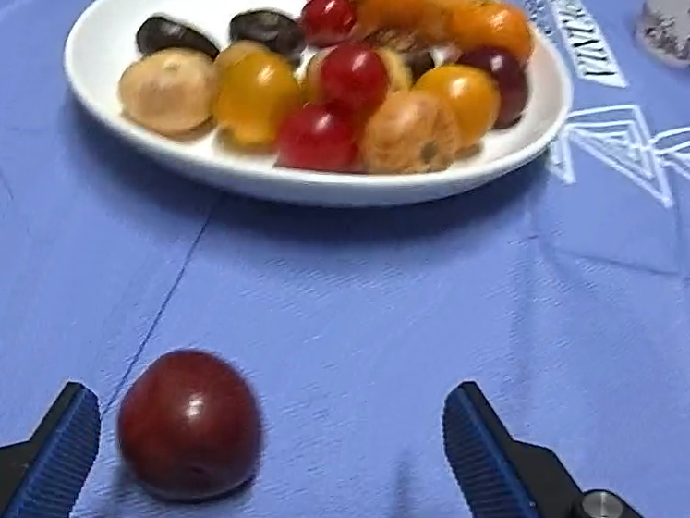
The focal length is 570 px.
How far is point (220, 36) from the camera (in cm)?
32.4
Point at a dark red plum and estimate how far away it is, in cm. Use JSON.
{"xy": [188, 425], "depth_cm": 13.6}
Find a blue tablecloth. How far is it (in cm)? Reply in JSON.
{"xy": [602, 341], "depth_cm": 18.9}
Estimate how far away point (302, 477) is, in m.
0.158
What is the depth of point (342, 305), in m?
0.201
